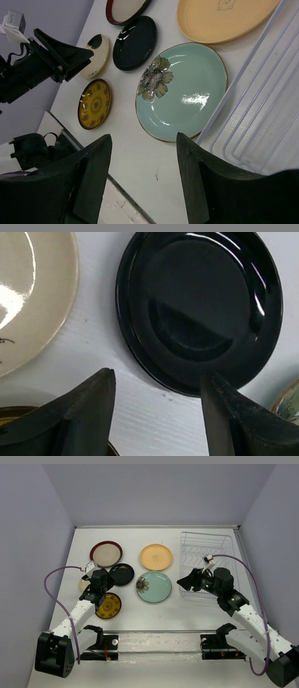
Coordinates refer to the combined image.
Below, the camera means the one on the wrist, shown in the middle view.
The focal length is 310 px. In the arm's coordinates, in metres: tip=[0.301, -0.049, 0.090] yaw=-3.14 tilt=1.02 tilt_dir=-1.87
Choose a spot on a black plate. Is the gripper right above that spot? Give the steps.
Black plate: pixel (199, 295)
Where the gripper would land: (113, 371)
Offset right in the picture ≈ 0.068 m
Offset up in the picture ≈ 0.060 m
Picture right, in the arm's axes = (cos(yaw), sin(yaw)) = (cos(-3.14), sin(-3.14)) = (-1.000, -0.002)
Picture up, in the arm's axes = (-sin(yaw), cos(yaw)) = (0.002, -1.000)
Move = offset right · picture right + offset up · picture up = 0.068 · (-1.000, -0.002) + 0.060 · (0.002, -1.000) = (-0.068, -0.060) m
New position = tip + move = (0.301, -0.049) + (-0.068, -0.060) = (0.233, -0.109) m
Distance to move = √((-0.068)² + (-0.060)²) = 0.091 m
Lined up (within 0.02 m)? 0.091 ≥ 0.02, so no
